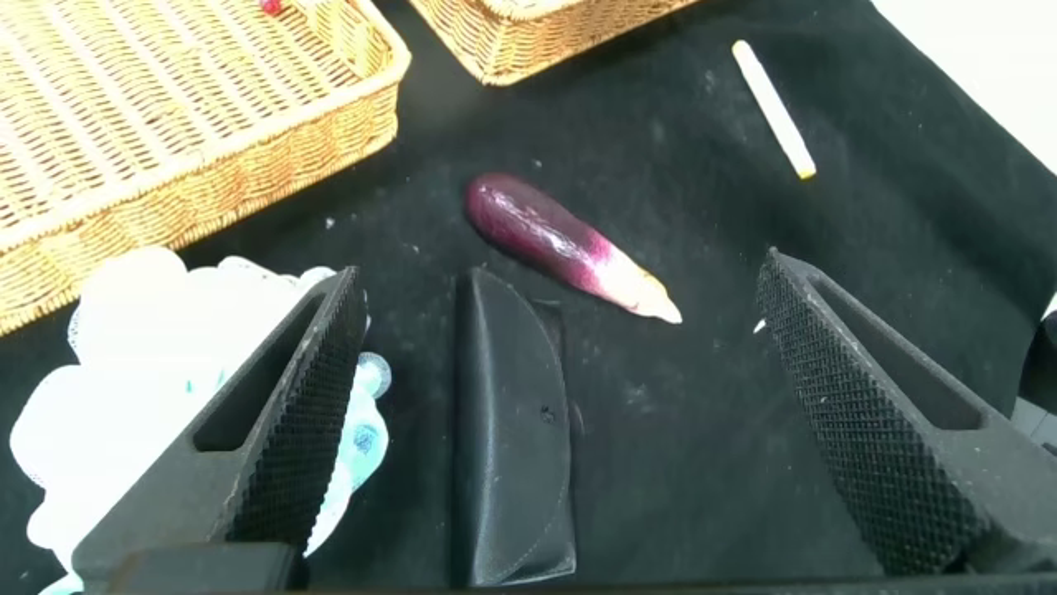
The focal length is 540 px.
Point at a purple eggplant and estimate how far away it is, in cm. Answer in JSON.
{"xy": [522, 222], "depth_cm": 34.6}
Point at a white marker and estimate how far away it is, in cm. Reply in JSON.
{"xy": [762, 88], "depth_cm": 50.9}
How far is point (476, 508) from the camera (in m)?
0.264
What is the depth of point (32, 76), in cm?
31.9
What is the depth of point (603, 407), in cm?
34.2
